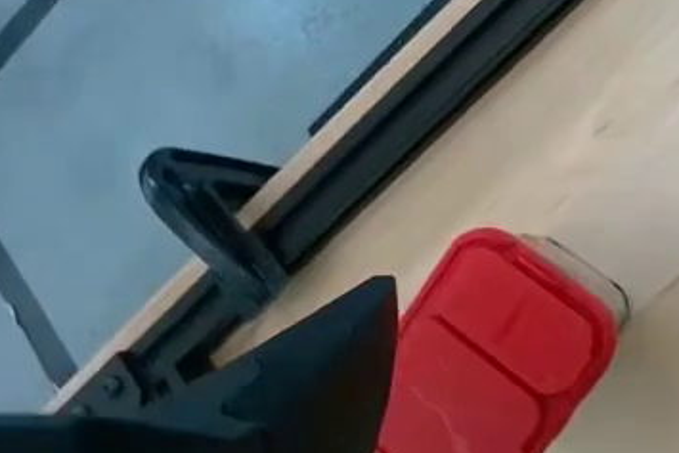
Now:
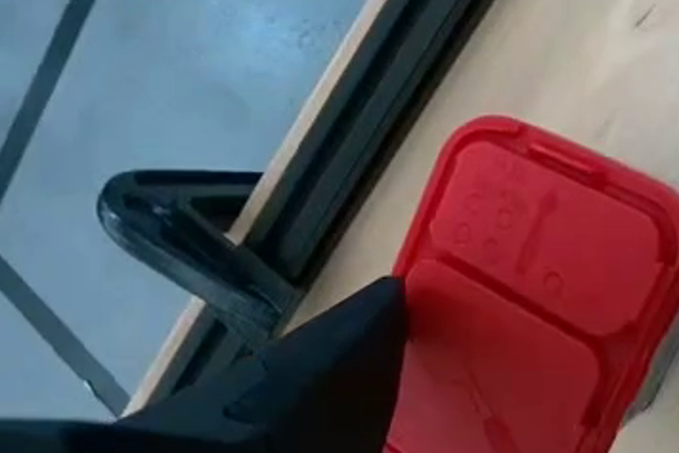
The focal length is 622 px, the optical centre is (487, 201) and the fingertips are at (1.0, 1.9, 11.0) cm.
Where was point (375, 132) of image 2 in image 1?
[380, 166]
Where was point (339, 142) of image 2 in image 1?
[350, 165]
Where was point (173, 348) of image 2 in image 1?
[167, 301]
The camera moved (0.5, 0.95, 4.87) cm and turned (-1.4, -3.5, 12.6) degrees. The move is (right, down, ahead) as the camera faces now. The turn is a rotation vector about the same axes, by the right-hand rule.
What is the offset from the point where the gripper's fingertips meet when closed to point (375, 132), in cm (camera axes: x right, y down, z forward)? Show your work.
Match in image 1: (380, 166)
Lens distortion: small
Corrected for the turn = (380, 166) rotated by (1.4, 3.5, -12.6) degrees = (412, 171)
Shift in y = 171 − 132 = 39 px
Pixels from centre = 171 − 201 = -30 px
Depth = (focal length × move down − pixels from centre × move ahead) ÷ shift = (622 × 0.95 − (-30) × 4.87) ÷ 39 = (590.9 − (-146.1)) ÷ 39 = 737 ÷ 39 = 18.9 cm
Right of the camera = (x − centre x) × depth ÷ focal length = (375 − 487) × 18.9 ÷ 622 = -3.4 cm
Down from the camera = (y − centre y) × depth ÷ focal length = (132 − 201) × 18.9 ÷ 622 = -2.1 cm
Offset = (right, down, depth) − fingertips = (-3.4, -2.1, 18.9) − (1.0, 1.9, 11.0) = (-4.4, -4.0, 7.9) cm
Is that point where the fingertips would close? no
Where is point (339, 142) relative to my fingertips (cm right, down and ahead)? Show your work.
Match in image 1: (350, 165)
Lens distortion: small
Corrected for the turn = (350, 165) rotated by (1.4, 3.5, -12.6) degrees = (383, 177)
Shift in x = 383 − 339 = 44 px
Pixels from centre = 383 − 487 = -104 px
Depth = (focal length × move right − pixels from centre × move ahead) ÷ shift = (622 × 0.5 − (-104) × 4.87) ÷ 44 = (311 − (-506.48)) ÷ 44 = 817.48 ÷ 44 = 18.6 cm
Right of the camera = (x − centre x) × depth ÷ focal length = (339 − 487) × 18.6 ÷ 622 = -4.4 cm
Down from the camera = (y − centre y) × depth ÷ focal length = (142 − 201) × 18.6 ÷ 622 = -1.8 cm
Offset = (right, down, depth) − fingertips = (-4.4, -1.8, 18.6) − (1.0, 1.9, 11.0) = (-5.4, -3.7, 7.6) cm
Is that point where the fingertips would close? no
